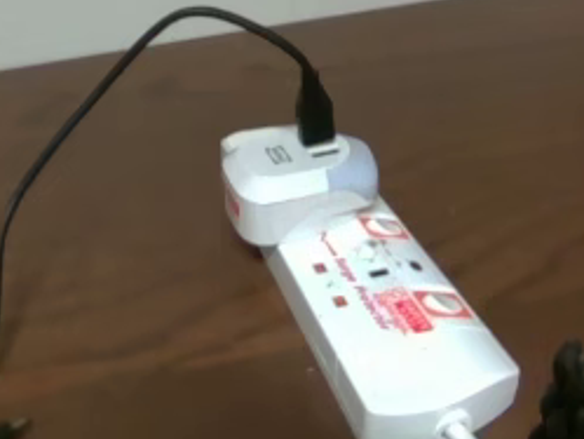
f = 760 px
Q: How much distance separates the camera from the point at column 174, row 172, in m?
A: Approx. 0.451 meters
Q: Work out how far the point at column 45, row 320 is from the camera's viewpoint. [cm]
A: Approx. 34.9 centimeters
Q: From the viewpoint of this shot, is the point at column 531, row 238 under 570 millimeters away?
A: Yes
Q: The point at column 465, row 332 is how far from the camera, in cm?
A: Approx. 30.5 centimeters
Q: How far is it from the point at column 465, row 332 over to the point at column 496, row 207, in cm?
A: Approx. 12.7 centimeters
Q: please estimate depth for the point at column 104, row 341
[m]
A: Approx. 0.340 meters
